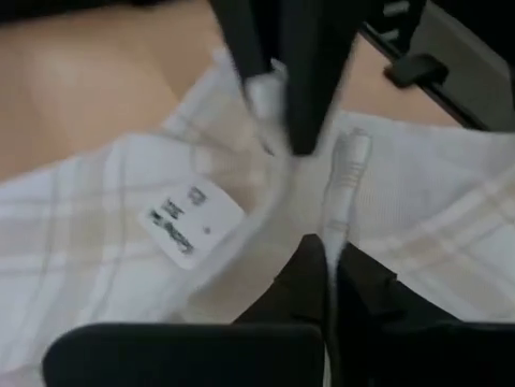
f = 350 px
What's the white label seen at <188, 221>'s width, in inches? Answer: roughly 1.6 inches
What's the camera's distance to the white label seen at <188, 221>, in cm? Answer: roughly 16.5 centimeters
